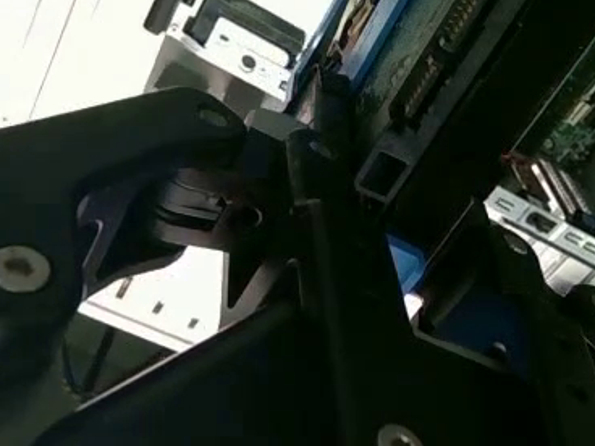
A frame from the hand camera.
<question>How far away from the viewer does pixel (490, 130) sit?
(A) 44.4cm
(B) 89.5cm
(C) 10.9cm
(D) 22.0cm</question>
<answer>C</answer>
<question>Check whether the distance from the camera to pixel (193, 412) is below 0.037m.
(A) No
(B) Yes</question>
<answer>A</answer>
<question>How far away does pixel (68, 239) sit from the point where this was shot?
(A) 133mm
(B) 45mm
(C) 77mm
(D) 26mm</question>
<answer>C</answer>
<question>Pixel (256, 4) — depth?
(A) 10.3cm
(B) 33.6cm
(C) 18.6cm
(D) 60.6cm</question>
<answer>B</answer>
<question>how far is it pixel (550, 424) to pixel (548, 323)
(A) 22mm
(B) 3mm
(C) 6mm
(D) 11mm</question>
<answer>A</answer>
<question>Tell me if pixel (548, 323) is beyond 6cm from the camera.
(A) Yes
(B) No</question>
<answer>A</answer>
